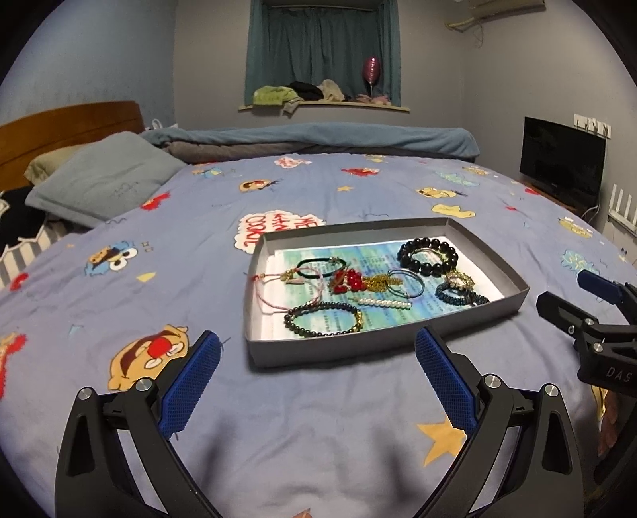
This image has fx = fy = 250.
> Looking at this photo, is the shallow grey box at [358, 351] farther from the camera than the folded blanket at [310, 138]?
No
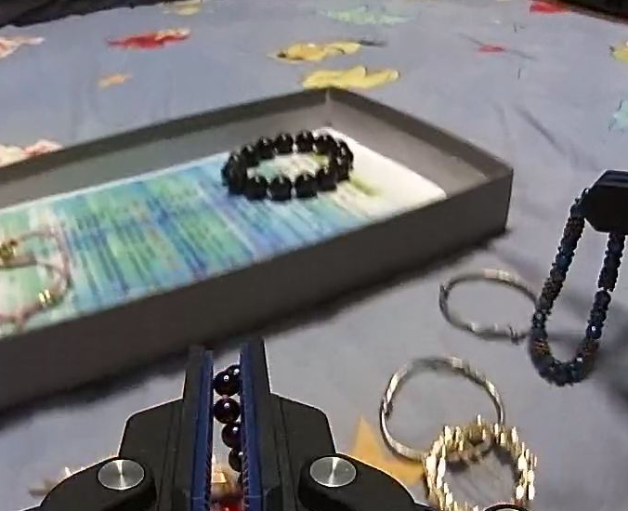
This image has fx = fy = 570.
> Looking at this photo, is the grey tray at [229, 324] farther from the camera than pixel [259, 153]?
No
